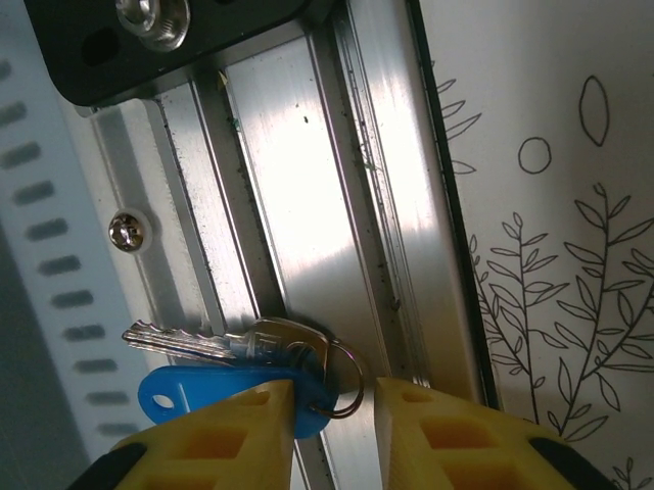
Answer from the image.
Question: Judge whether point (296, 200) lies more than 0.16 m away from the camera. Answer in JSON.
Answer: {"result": false}

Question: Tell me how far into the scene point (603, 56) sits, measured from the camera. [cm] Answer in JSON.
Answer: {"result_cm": 6.5}

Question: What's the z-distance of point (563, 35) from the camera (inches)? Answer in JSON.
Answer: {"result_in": 2.6}

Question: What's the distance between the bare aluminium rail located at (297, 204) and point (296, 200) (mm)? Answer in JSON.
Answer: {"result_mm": 1}

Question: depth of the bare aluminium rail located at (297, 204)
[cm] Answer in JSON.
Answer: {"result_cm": 8.9}

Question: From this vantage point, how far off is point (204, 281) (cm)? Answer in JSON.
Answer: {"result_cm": 10.1}

